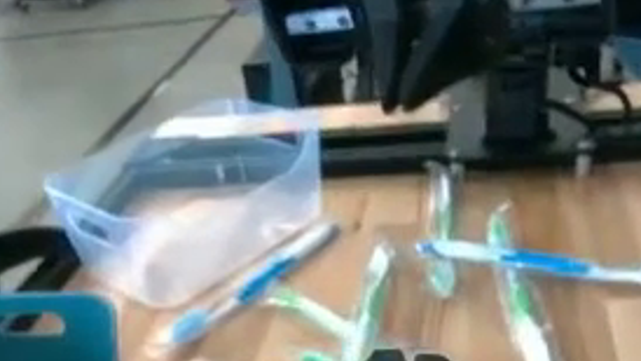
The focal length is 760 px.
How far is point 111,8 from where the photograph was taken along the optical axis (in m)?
5.515

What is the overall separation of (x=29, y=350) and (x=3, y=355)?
0.018 metres

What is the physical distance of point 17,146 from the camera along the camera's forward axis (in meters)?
3.515

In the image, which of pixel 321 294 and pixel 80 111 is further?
pixel 80 111

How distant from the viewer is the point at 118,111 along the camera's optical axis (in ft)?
12.153

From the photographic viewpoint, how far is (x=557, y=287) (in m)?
0.508

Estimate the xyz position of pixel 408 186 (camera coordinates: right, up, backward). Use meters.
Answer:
(0.079, -0.007, -0.679)

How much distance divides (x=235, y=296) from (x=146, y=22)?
4.916 meters

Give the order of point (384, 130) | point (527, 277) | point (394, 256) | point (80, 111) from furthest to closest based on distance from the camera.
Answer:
1. point (80, 111)
2. point (384, 130)
3. point (394, 256)
4. point (527, 277)

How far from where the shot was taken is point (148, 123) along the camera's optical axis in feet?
11.450

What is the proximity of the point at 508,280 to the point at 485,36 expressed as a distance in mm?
191

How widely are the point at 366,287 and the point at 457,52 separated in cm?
20.6

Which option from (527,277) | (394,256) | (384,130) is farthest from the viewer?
(384,130)

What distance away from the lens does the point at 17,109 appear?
4.005 meters

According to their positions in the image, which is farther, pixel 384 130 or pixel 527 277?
pixel 384 130

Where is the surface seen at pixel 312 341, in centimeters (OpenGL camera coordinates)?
(-0.5, -10.7, -49.5)

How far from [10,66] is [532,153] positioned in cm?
468.5

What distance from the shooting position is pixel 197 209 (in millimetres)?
697

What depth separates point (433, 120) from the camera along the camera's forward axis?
0.769 meters

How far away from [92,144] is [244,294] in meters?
2.993

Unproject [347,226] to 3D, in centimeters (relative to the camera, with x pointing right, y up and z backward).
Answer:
(2.3, -3.9, -62.9)

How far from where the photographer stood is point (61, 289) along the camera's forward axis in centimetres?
60.2
